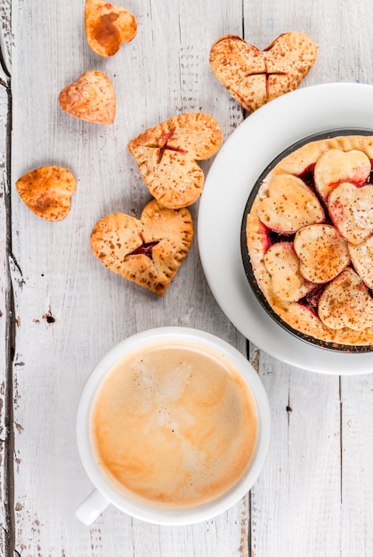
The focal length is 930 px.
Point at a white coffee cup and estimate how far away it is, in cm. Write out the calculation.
Position in the image: (152, 512)
Edge pixels: (90, 522), (234, 348)
Apparent span = sqrt((234 - 90)^2 + (522 - 348)^2) = 226 px
Physical span ≈ 12.2 cm
Depth = focal length * physical span / apparent span = 930 * 12.2 / 226 = 50.2 cm
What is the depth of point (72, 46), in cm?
54.9
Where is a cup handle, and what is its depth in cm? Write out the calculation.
Position in the image: (92, 507)
Edge pixels: (80, 520), (102, 495)
Apparent span = sqrt((102 - 80)^2 + (520 - 495)^2) = 33 px
Physical span ≈ 1.9 cm
Depth = focal length * physical span / apparent span = 930 * 1.9 / 33 = 53.5 cm
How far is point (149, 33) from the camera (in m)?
0.546
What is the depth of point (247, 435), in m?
0.503
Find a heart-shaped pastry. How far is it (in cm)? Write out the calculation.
Position in the image: (262, 67)
Edge pixels: (214, 74), (315, 59)
Apparent span = sqrt((315 - 214)^2 + (74 - 59)^2) = 102 px
Physical span ≈ 5.9 cm
Depth = focal length * physical span / apparent span = 930 * 5.9 / 102 = 53.8 cm
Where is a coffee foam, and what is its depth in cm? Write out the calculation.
Position in the image: (174, 424)
Edge pixels: (93, 407), (255, 442)
Apparent span = sqrt((255 - 93)^2 + (442 - 407)^2) = 166 px
Physical span ≈ 9.1 cm
Depth = focal length * physical span / apparent span = 930 * 9.1 / 166 = 51.0 cm
